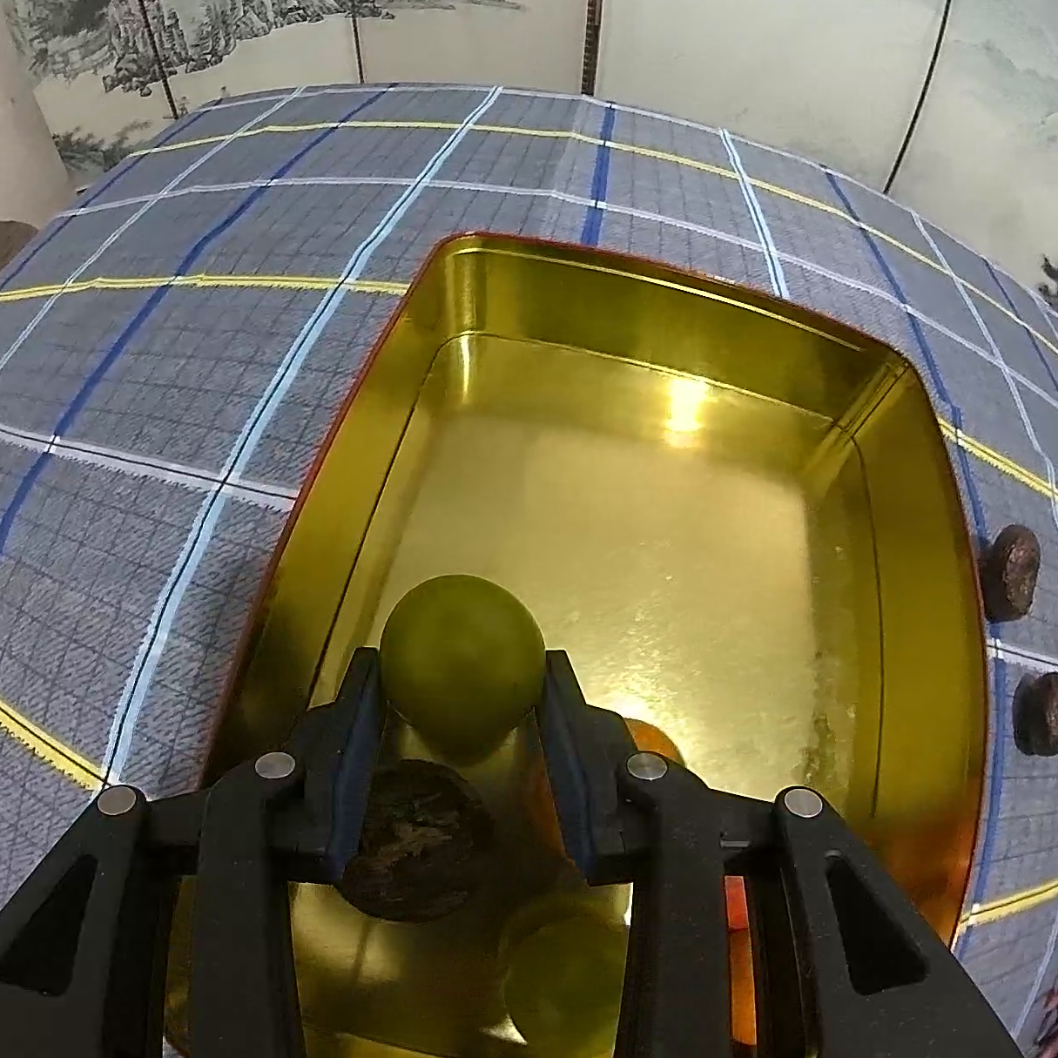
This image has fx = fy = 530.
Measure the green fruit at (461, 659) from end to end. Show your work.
Actual size: about 3.5 cm
Endpoints: (400, 599), (521, 719)
Size in pixels = sqrt((521 - 400)^2 + (719 - 599)^2) = 170 px
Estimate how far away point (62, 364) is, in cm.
21.2
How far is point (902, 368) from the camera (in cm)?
13.4
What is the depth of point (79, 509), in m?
0.170
